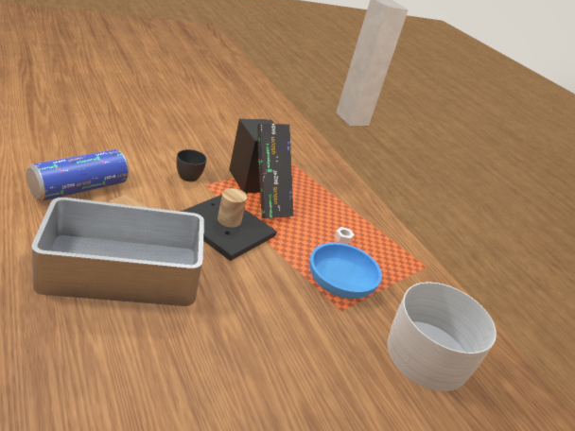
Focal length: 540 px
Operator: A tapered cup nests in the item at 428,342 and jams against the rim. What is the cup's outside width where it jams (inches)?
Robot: 5 inches
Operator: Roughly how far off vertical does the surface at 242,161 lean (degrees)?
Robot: 0°
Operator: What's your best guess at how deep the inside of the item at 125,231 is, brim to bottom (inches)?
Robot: 2 inches
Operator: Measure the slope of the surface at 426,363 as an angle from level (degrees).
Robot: 88°
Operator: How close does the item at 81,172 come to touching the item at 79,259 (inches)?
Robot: 3 inches
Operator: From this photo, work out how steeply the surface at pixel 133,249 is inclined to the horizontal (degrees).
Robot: 0°
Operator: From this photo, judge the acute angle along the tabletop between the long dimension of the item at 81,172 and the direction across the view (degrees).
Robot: 43°
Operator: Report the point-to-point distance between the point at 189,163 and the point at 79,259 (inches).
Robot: 14 inches
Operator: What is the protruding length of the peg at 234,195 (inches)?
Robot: 2 inches
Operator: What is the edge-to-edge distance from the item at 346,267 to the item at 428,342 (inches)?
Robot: 2 inches
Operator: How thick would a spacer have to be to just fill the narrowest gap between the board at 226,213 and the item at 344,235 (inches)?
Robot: 4 inches
